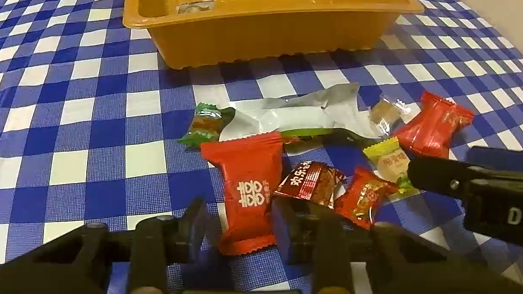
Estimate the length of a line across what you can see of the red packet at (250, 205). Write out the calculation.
True size ≈ 6.1 cm
Opposite edges: (240, 138), (257, 249)
Apparent size = √((257 − 240)² + (249 − 138)²) = 112 px
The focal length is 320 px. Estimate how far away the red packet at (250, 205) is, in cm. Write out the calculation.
Distance = focal length × true size ÷ apparent size = 320 × 6.1 ÷ 112 = 17.4 cm
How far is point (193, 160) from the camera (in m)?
0.210
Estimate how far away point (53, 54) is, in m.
0.284
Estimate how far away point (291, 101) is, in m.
0.227
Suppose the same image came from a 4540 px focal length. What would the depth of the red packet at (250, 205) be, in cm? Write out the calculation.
Distance = focal length × true size ÷ apparent size = 4540 × 6.1 ÷ 112 = 247.3 cm
